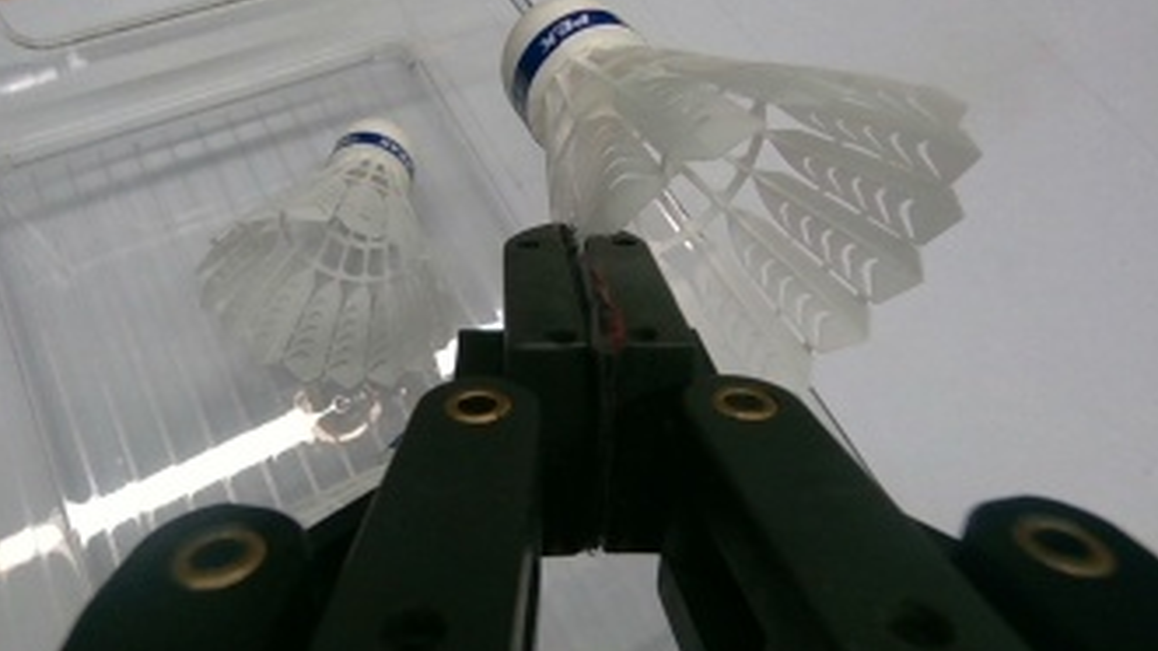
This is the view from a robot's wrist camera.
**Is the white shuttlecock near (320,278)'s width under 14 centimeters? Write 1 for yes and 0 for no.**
1

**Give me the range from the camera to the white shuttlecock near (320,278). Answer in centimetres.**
Somewhere near 22.4 centimeters.

